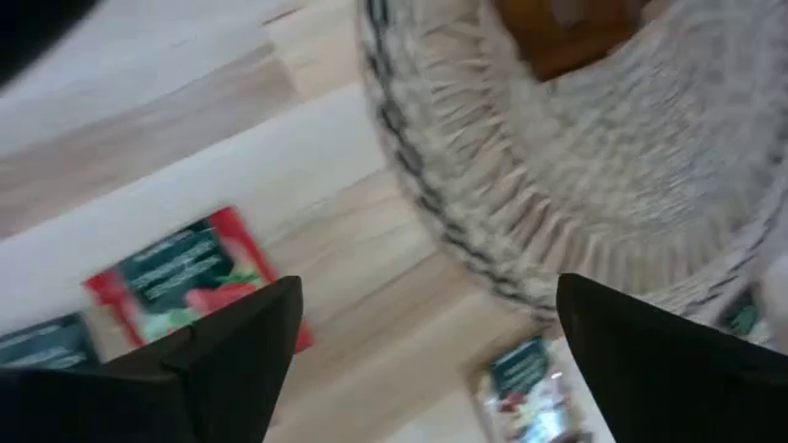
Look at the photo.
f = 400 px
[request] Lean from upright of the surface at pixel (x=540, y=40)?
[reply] about 11°
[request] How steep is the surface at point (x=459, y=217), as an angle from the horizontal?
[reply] about 3°
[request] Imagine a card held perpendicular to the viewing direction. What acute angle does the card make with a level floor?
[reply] about 20°
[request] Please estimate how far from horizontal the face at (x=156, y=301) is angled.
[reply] about 2°
